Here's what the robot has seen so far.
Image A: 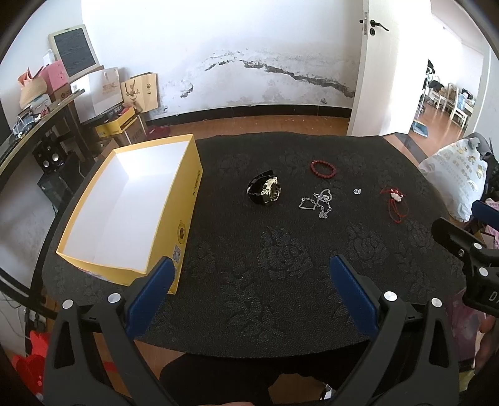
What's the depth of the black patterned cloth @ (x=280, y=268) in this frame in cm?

30.1 centimeters

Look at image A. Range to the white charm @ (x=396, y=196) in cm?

37.1 centimeters

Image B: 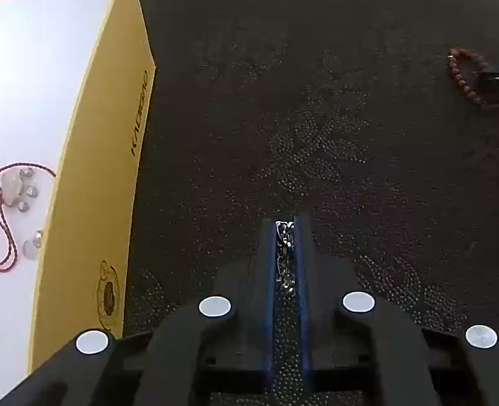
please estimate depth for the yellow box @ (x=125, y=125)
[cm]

23.8 centimeters

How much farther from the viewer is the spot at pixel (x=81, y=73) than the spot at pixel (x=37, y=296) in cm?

18.0 centimeters

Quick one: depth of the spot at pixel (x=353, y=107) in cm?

29.9 centimeters

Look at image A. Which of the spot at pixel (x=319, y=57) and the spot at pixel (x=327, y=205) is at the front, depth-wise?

the spot at pixel (x=327, y=205)

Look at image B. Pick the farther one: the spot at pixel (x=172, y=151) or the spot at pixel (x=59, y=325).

the spot at pixel (x=172, y=151)

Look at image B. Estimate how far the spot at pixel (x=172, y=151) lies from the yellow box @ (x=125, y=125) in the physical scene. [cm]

5.3 centimeters

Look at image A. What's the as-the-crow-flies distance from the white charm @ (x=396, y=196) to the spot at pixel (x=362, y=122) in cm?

105.4 centimeters

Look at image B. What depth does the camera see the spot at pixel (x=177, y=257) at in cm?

25.1 centimeters

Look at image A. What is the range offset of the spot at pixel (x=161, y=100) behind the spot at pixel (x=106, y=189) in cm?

106.8 centimeters

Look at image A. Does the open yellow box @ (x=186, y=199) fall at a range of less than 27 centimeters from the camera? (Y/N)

N

